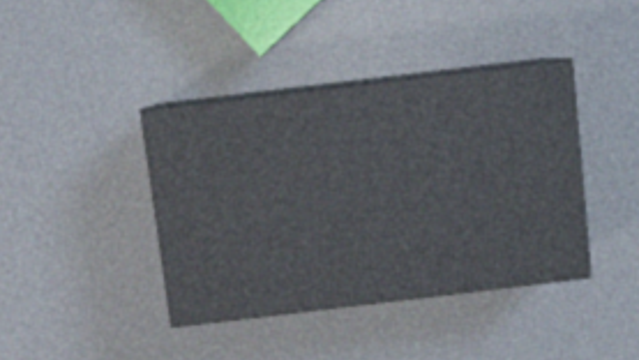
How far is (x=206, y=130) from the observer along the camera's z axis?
26.1 cm

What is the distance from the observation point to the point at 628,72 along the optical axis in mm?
289

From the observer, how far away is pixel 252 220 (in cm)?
26.5

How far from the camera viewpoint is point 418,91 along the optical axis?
0.259 m

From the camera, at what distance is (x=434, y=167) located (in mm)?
262

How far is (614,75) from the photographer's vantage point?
0.947ft

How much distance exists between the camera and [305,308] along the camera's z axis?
0.268 metres

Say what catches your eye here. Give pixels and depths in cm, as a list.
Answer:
- box [367,190]: 26.3 cm
